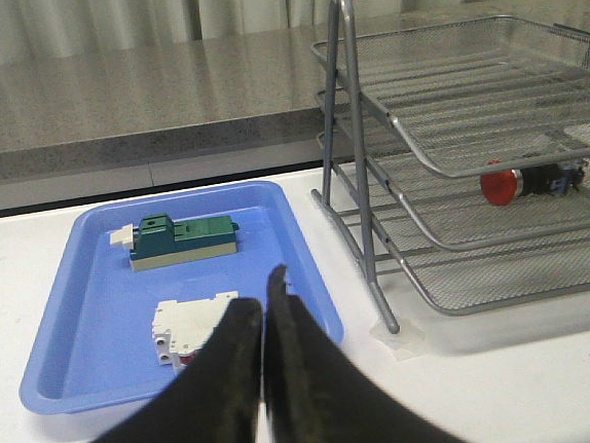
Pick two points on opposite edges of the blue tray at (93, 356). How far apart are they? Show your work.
Physical size: about 26.7 cm
Edge pixels: (39, 327), (306, 248)
Size in pixels = sqrt((306 - 39)^2 + (327 - 248)^2) = 278 px
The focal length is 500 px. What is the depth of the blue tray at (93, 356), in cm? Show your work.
Depth = focal length * physical size / size in pixels = 500 * 26.7 / 278 = 48.0 cm
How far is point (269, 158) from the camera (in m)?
0.748
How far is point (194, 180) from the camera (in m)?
0.750
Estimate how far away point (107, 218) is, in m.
0.645
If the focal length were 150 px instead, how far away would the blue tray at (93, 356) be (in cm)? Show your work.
Depth = focal length * physical size / size in pixels = 150 * 26.7 / 278 = 14.4 cm
